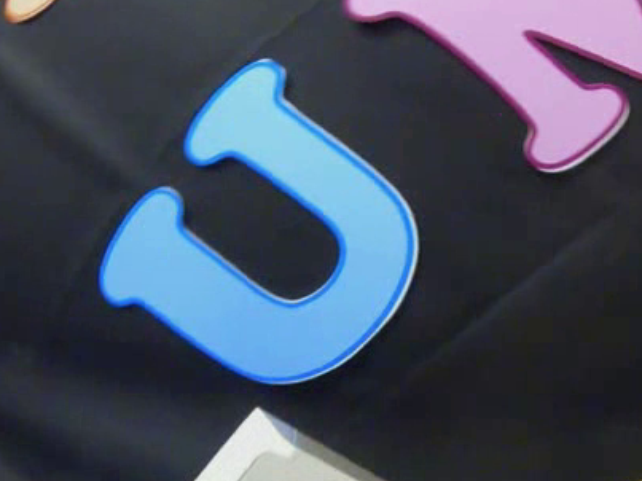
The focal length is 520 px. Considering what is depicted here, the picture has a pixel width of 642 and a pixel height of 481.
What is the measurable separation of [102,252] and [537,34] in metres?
0.50

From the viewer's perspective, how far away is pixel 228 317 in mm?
522

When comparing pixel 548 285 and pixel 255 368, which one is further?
pixel 255 368

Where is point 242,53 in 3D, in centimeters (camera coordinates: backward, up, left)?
(-46.7, 21.0, 8.6)

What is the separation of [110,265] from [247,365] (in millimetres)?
205

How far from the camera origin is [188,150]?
0.50m

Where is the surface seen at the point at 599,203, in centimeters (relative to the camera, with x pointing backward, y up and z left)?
(-41.3, 5.0, -24.3)

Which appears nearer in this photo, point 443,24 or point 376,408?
point 443,24

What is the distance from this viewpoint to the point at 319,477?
7.87 inches

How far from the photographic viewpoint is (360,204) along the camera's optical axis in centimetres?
46.8

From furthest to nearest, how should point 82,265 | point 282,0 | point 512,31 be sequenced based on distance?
point 82,265 → point 282,0 → point 512,31

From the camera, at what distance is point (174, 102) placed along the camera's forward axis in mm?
492

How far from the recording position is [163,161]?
0.51m

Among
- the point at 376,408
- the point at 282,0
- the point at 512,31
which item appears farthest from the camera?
the point at 376,408

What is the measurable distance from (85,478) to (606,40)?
0.81 metres

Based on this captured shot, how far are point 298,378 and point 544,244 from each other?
11.35 inches

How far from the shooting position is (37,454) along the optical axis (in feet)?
1.89

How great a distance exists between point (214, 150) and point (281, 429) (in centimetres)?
35.1

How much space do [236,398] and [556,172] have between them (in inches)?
16.48

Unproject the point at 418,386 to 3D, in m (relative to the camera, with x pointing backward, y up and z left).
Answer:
(-0.489, -0.166, -0.096)

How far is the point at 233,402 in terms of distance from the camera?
0.54m

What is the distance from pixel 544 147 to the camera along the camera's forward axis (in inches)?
16.47

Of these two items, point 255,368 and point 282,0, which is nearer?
point 282,0
